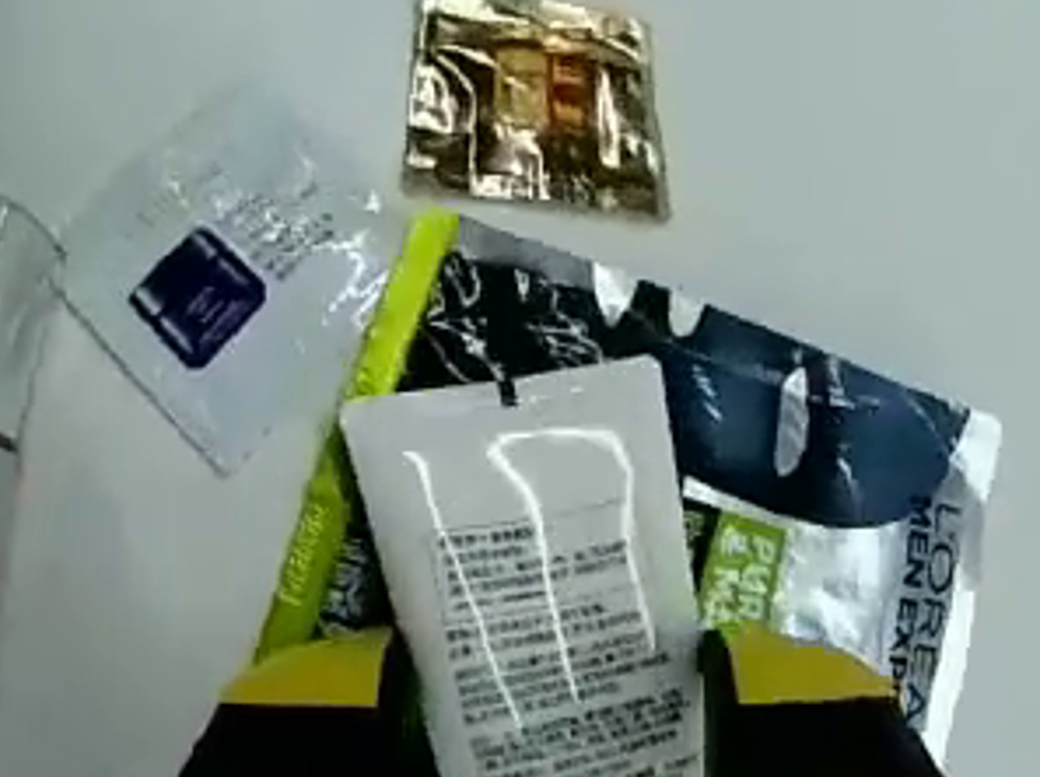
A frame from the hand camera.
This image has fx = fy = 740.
(1) What is the depth value of the blue label near x=232, y=278?
Solution: 14.0 centimetres.
(2) I need to know which of the white tube near x=527, y=596 and the gold sachet near x=548, y=96 is farther from the camera.
Solution: The gold sachet.
(3) how wide the gold sachet near x=548, y=96 is?
Solution: 6.3 centimetres.
(4) What's the as-the-crow-flies distance from the blue label near x=232, y=278 to the white tube near x=527, y=596?
Solution: 8.5 centimetres.
